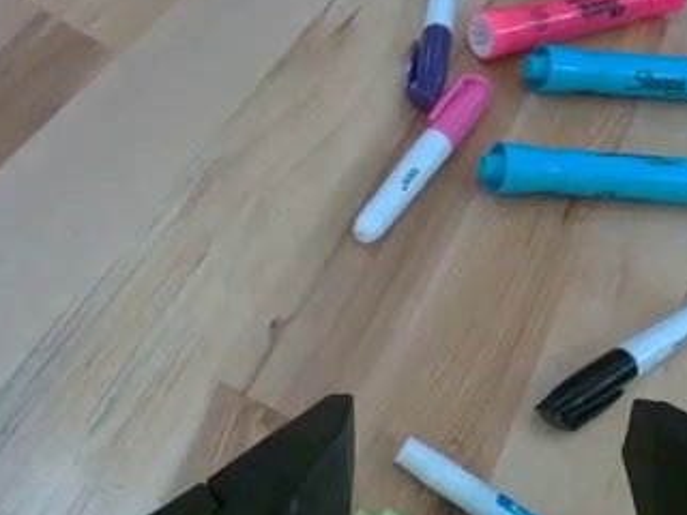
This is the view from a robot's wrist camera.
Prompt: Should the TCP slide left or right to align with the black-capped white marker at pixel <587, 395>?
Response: Right!

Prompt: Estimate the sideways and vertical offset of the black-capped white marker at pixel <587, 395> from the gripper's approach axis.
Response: Move 39mm right and 46mm down.

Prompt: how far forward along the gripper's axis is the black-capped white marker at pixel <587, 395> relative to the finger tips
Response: Roughly 101mm ahead of the tips.

